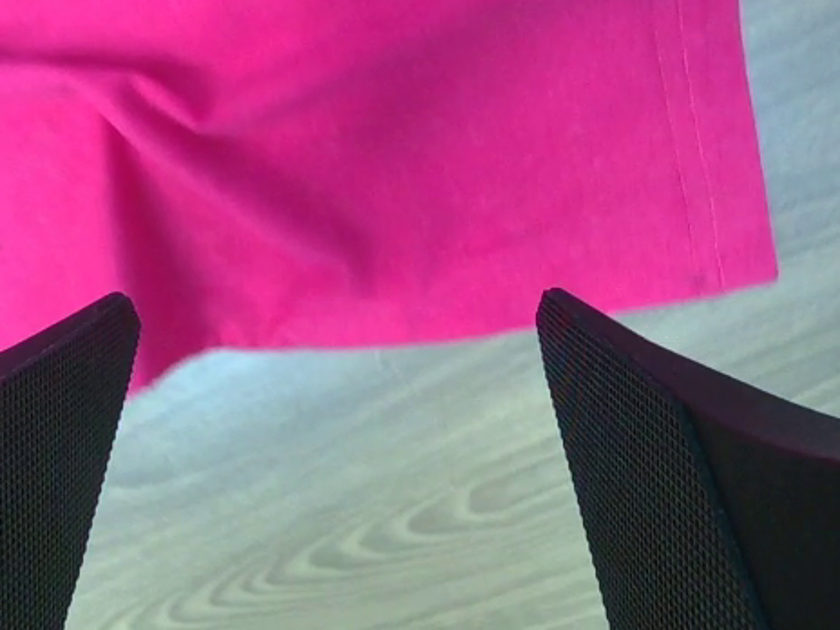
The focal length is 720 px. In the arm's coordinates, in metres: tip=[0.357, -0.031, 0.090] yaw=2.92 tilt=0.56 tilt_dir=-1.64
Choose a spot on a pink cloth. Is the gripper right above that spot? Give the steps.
Pink cloth: at (295, 62)
Going straight down, the gripper lands at: (363, 209)
Error right in the image ≈ -0.018 m
Error up in the image ≈ 0.044 m
Image right, in the arm's axes = (cos(yaw), sin(yaw)) = (cos(2.92), sin(2.92)) = (-0.976, 0.220)
Image up, in the arm's axes = (-sin(yaw), cos(yaw)) = (-0.220, -0.976)
Move = error right · image right + error up · image up = -0.018 · (-0.976, 0.220) + 0.044 · (-0.220, -0.976) = (0.008, -0.047) m
New position = tip + move = (0.357, -0.031) + (0.008, -0.047) = (0.365, -0.078) m
Length of the move = √(0.008² + (-0.047)²) = 0.048 m
Lined up (within 0.02 m)? 0.048 ≥ 0.02, so no
